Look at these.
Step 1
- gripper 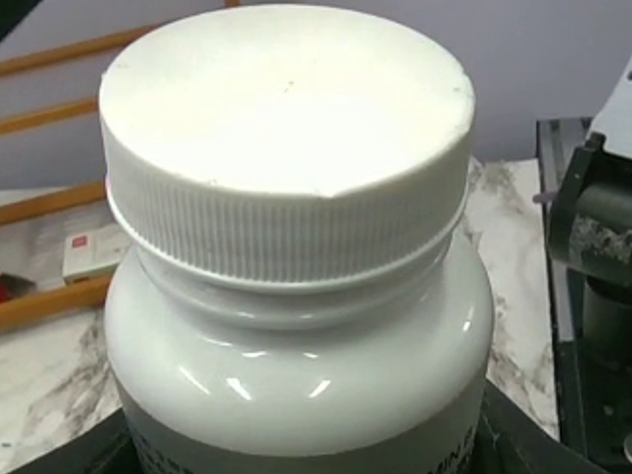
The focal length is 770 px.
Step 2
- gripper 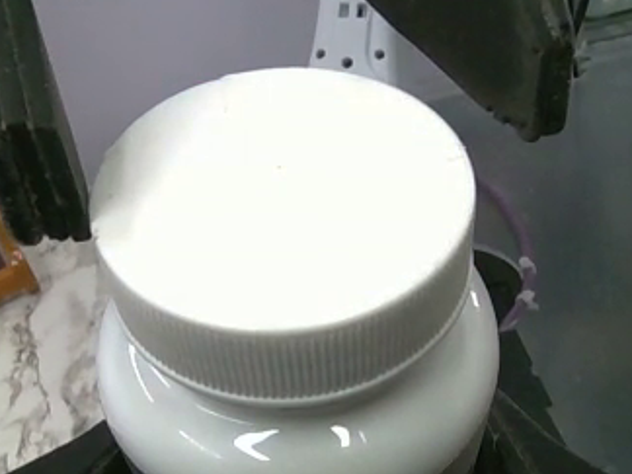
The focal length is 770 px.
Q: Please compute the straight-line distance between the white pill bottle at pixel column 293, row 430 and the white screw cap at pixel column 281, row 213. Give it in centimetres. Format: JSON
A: {"value_cm": 2.2}
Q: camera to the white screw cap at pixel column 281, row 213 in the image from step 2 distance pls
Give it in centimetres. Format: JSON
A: {"value_cm": 7.4}
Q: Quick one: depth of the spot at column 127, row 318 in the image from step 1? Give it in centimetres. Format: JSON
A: {"value_cm": 9.1}
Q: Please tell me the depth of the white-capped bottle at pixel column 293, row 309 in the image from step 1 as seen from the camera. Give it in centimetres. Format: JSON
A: {"value_cm": 7.6}
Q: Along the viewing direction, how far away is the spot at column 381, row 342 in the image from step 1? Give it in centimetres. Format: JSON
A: {"value_cm": 8.2}
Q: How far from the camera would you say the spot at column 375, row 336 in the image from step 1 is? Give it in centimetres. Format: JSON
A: {"value_cm": 8.2}
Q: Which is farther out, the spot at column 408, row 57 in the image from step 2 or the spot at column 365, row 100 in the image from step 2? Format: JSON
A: {"value": "spot at column 408, row 57 in the image from step 2"}
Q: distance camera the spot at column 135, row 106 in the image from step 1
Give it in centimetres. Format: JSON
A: {"value_cm": 7.6}
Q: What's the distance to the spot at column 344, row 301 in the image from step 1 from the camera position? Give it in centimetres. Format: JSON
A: {"value_cm": 7.7}
